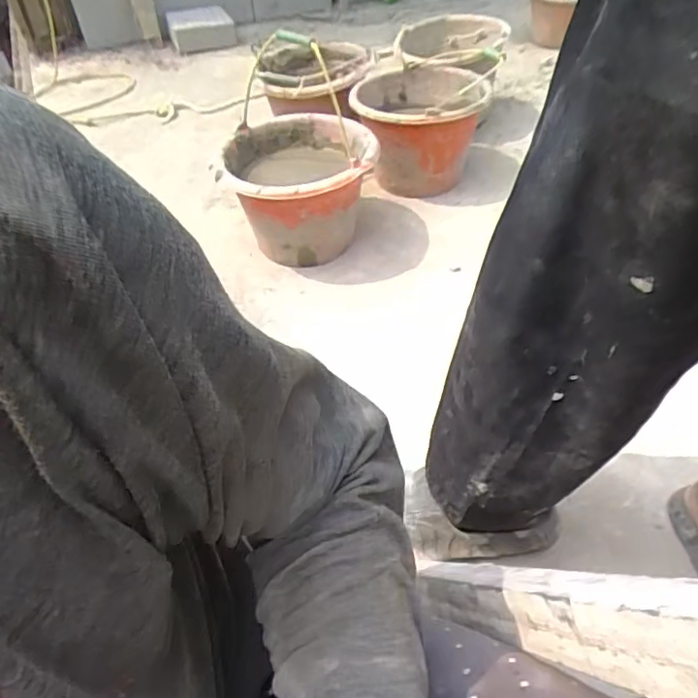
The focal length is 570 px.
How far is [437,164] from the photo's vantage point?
4.116 ft

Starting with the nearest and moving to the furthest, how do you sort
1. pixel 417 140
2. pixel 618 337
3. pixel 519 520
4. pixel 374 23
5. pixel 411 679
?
pixel 411 679
pixel 618 337
pixel 519 520
pixel 417 140
pixel 374 23

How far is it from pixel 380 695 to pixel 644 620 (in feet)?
0.343

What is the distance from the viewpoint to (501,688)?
28.2cm

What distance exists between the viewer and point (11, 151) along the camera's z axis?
12.3 centimetres

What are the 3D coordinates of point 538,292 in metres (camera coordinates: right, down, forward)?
(0.122, -0.037, 0.368)

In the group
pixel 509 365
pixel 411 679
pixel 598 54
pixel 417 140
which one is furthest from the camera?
pixel 417 140

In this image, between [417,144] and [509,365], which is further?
[417,144]

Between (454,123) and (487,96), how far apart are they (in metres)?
0.148

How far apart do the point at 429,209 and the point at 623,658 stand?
1.110m

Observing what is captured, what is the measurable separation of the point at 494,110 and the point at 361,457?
1507 millimetres

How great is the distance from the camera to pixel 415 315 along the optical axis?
119.8 centimetres

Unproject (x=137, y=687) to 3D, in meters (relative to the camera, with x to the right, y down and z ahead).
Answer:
(-0.072, 0.115, 0.193)

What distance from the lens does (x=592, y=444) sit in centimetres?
44.8

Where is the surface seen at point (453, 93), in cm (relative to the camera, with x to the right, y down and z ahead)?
(22.3, -54.7, 122.0)

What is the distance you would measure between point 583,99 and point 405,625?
0.918 feet

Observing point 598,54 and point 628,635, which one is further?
point 598,54

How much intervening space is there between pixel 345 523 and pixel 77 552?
0.150 metres

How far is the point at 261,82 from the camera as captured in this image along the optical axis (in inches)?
48.82

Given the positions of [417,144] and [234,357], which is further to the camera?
[417,144]

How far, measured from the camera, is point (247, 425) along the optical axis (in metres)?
0.211

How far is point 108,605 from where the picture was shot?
17.0cm

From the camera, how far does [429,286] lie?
1117 mm
